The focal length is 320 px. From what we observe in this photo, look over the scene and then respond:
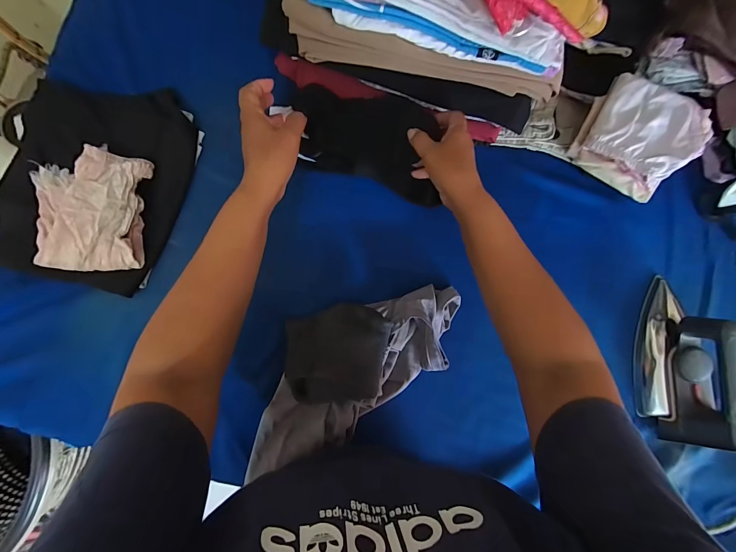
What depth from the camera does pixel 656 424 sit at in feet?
1.538

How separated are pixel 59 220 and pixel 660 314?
84.3 cm

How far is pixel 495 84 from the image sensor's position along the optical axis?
1.276ft

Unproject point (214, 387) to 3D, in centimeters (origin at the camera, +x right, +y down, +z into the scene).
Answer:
(-14.5, 10.6, 30.1)

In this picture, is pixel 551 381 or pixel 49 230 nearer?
pixel 551 381

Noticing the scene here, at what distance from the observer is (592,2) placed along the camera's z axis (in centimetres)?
33.1

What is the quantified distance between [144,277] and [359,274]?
0.300 meters

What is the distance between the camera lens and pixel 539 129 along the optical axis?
0.473m

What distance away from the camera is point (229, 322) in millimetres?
313

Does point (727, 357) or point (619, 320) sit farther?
point (619, 320)

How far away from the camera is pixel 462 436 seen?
43.2 cm

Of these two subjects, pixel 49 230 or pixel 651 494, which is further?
pixel 49 230

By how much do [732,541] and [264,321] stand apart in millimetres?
739

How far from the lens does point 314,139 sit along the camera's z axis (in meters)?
0.449

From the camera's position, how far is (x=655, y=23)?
0.433 metres

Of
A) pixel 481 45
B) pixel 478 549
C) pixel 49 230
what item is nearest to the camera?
pixel 478 549

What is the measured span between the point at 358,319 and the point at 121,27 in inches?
23.11

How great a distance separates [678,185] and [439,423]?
0.490 metres

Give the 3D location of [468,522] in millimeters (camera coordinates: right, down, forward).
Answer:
(67, 164, 211)

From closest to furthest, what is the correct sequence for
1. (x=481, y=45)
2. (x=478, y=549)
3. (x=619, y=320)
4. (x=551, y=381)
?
(x=478, y=549) < (x=551, y=381) < (x=481, y=45) < (x=619, y=320)

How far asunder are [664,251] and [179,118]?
2.506 ft

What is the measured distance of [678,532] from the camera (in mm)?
186

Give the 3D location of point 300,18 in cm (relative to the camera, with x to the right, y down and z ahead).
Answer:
(-7.7, -29.3, 36.2)
